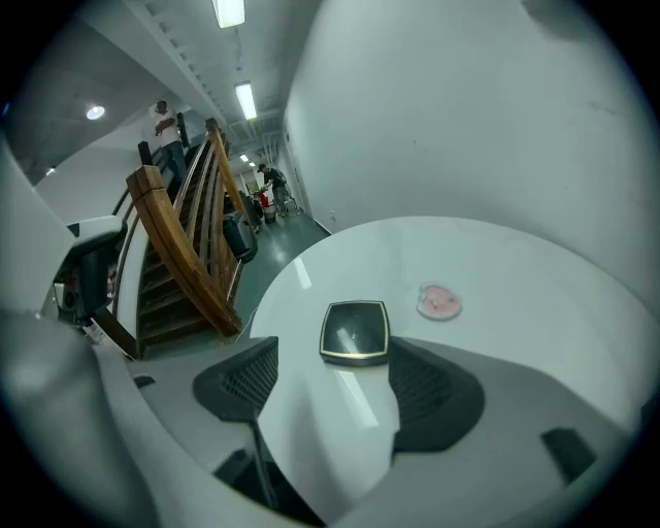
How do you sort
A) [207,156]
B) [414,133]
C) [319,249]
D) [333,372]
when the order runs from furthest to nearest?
[207,156]
[414,133]
[319,249]
[333,372]

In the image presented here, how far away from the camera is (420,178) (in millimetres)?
520

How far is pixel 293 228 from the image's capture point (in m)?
3.00

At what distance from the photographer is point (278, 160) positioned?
380.3 cm

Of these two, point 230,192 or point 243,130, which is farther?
point 243,130

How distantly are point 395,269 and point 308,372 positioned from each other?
0.597 ft

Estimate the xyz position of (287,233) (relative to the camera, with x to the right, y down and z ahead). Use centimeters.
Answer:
(-76.9, -51.5, 282.4)

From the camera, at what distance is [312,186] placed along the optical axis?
7.054 ft

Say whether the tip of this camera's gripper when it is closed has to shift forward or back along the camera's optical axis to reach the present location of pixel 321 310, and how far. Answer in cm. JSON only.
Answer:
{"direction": "forward", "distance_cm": 8.6}

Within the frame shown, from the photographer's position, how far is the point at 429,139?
1.315 ft

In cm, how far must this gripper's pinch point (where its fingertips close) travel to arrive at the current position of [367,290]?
11.6

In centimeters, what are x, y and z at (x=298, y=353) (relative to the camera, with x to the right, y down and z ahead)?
(-3.1, 9.7, 14.8)

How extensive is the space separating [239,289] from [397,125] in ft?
6.42

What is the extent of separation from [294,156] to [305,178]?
2.606 ft

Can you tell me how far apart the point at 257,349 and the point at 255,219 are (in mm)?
3742

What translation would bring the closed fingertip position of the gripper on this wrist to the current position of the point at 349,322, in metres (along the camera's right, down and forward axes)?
(0.028, 0.008, 0.042)

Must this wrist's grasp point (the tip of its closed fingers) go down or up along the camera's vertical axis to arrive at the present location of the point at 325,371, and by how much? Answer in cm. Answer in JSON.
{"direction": "down", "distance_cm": 5.1}

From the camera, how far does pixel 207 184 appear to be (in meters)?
1.50

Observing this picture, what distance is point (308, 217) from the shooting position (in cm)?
342.2

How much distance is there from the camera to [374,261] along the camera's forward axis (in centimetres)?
25.6

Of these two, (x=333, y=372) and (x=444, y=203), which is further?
(x=444, y=203)

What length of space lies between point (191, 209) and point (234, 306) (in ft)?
3.23

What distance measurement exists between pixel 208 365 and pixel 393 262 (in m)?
0.25

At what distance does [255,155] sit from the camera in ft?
11.35

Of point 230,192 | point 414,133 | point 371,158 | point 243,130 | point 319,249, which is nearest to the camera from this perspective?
point 319,249

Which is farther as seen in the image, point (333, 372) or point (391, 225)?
point (391, 225)

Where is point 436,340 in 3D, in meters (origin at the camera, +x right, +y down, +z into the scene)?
(0.106, 0.078, 0.124)
